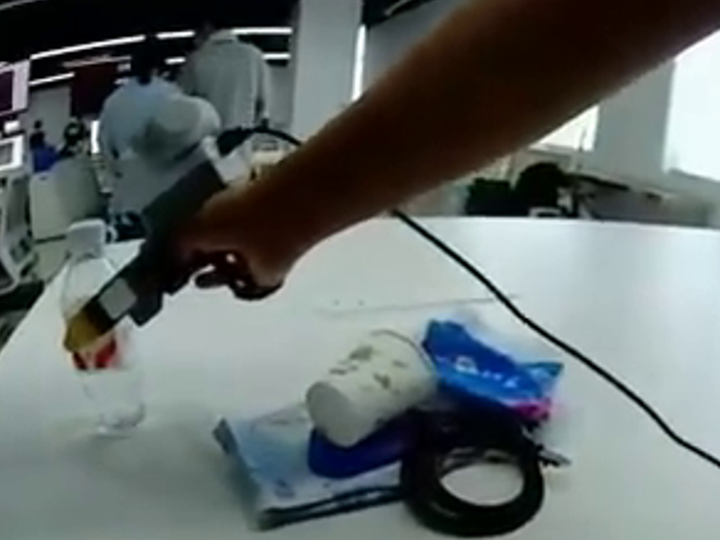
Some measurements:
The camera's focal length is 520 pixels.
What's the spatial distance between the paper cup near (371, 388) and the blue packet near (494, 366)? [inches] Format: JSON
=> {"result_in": 5.4}
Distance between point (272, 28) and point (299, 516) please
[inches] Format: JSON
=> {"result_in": 265.7}
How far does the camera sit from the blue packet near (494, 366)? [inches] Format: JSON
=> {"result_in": 17.4}
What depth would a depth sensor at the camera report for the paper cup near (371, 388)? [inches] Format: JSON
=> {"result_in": 14.2}
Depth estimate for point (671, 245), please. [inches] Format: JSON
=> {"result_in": 49.5}
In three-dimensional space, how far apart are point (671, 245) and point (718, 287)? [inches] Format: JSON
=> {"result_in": 16.3}
